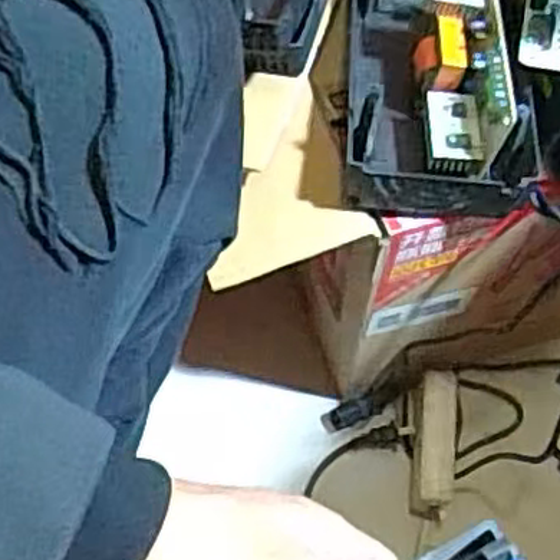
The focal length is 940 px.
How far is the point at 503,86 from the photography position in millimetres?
598

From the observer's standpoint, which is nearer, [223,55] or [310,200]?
[223,55]

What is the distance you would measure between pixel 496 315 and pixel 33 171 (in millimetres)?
493

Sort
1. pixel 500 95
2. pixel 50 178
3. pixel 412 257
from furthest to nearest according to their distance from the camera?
pixel 412 257 > pixel 500 95 > pixel 50 178

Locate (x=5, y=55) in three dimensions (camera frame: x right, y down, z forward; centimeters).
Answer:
(-10.1, -8.3, 35.5)

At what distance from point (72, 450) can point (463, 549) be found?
0.158m

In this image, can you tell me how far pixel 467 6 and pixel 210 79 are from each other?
31.1 centimetres

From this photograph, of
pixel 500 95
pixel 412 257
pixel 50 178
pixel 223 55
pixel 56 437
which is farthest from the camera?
pixel 412 257

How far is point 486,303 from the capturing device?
751 mm

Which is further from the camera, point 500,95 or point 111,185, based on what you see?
point 500,95

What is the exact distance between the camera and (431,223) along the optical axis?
2.051ft

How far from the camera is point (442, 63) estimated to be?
2.068 ft

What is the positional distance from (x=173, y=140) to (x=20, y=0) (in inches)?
2.98

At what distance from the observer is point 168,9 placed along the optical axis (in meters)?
0.370

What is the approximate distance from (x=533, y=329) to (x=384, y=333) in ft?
0.638

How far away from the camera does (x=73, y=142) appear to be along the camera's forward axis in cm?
35.7

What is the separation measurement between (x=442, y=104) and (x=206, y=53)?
277 millimetres

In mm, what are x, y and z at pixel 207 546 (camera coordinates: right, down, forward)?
(-25, 91, 323)

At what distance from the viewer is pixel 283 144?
65.0 centimetres

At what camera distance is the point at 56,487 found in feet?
1.028

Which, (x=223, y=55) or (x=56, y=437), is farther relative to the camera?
(x=223, y=55)

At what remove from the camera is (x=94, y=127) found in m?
0.358

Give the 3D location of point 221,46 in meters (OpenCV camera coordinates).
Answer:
(-0.024, -0.097, 0.395)
